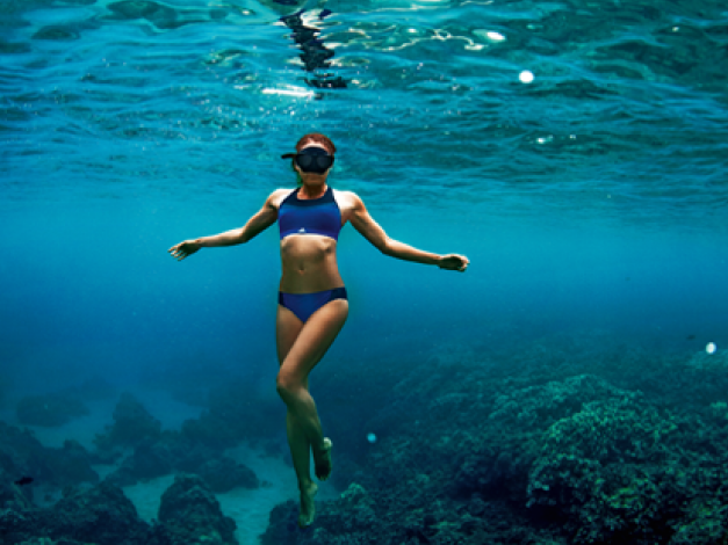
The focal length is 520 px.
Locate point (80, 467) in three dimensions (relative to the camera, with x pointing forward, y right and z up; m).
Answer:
(15.92, -9.01, -6.21)

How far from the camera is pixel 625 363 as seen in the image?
71.0ft

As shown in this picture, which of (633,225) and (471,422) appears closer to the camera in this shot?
(471,422)

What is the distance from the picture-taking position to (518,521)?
847 cm

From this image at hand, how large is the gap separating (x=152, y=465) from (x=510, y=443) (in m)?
11.8

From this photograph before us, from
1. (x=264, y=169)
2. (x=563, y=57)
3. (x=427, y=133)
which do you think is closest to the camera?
(x=563, y=57)

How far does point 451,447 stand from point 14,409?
70.4 feet

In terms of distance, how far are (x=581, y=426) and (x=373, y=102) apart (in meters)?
8.65

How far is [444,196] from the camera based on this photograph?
30.3 metres

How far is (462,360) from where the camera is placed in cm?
2209

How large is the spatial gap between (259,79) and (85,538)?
33.7 ft

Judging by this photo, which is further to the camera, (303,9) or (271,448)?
(271,448)

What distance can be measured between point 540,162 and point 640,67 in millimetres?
9758

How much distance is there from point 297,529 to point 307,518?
849cm

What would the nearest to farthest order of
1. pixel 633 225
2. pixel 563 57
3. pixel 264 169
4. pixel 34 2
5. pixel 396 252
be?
pixel 396 252 < pixel 34 2 < pixel 563 57 < pixel 264 169 < pixel 633 225

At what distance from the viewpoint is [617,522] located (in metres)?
6.82

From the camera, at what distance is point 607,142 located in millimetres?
16744

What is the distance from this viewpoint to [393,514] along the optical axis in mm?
10254

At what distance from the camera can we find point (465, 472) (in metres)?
10.2

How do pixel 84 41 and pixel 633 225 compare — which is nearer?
pixel 84 41

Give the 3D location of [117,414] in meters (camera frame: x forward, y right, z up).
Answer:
(19.67, -9.64, -5.55)

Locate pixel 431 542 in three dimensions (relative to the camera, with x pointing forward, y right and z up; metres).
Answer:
(8.18, 1.04, -4.23)

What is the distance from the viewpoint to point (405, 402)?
17408mm
